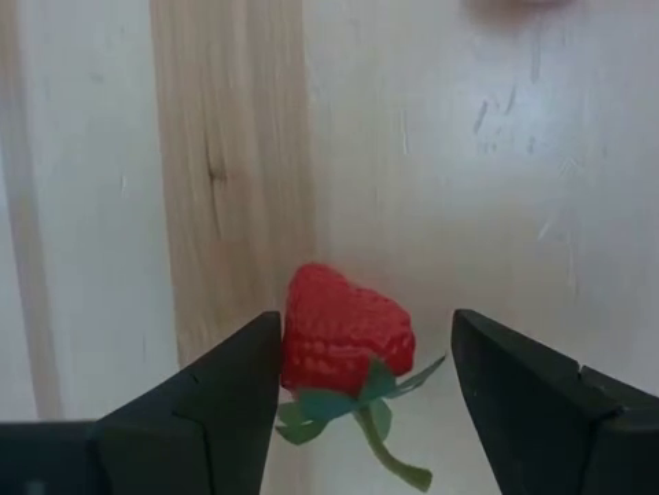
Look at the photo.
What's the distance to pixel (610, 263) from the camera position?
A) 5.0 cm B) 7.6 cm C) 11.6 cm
C) 11.6 cm
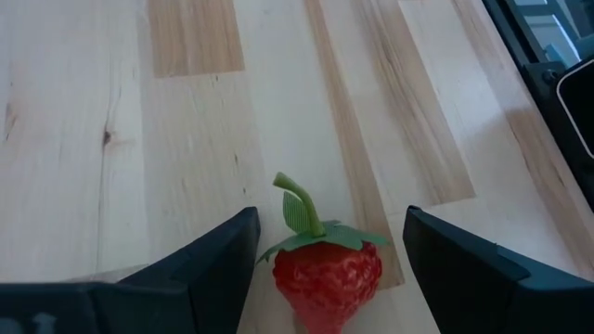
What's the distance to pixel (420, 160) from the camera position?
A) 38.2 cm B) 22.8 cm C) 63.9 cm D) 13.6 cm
D) 13.6 cm
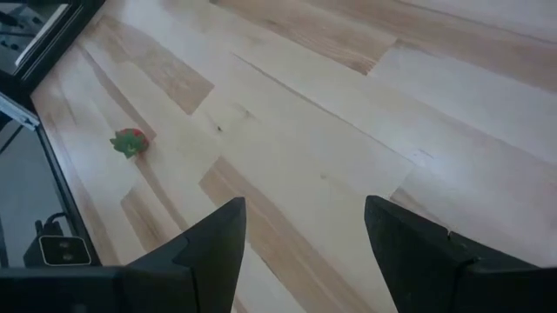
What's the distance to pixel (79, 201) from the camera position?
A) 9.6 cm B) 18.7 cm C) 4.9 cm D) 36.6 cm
D) 36.6 cm
